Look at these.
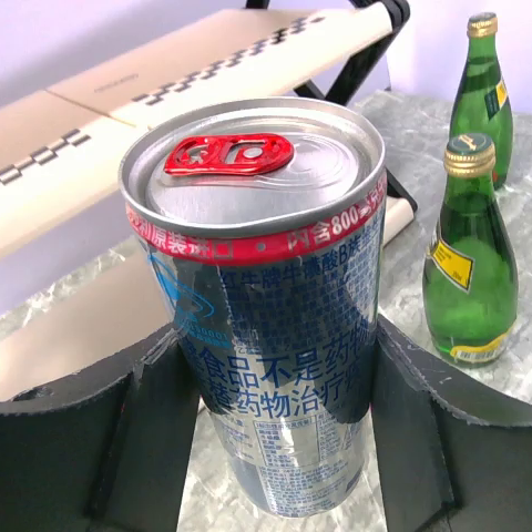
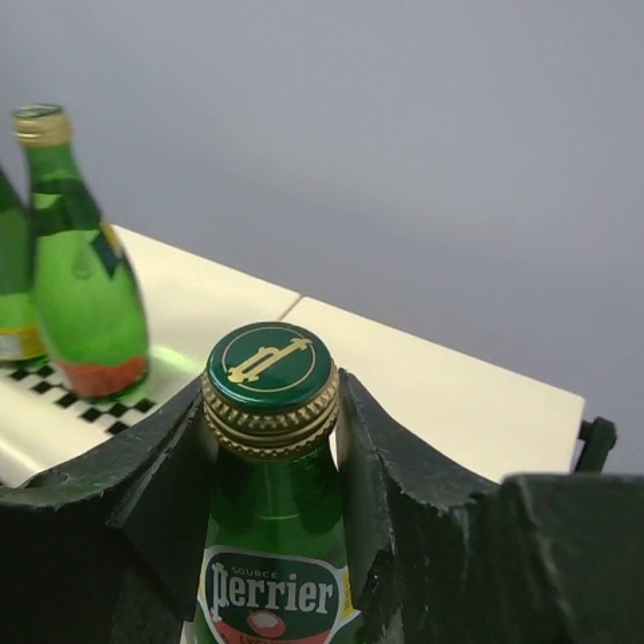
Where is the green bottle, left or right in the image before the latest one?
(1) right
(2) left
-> 1
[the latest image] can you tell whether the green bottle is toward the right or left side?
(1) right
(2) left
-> 2
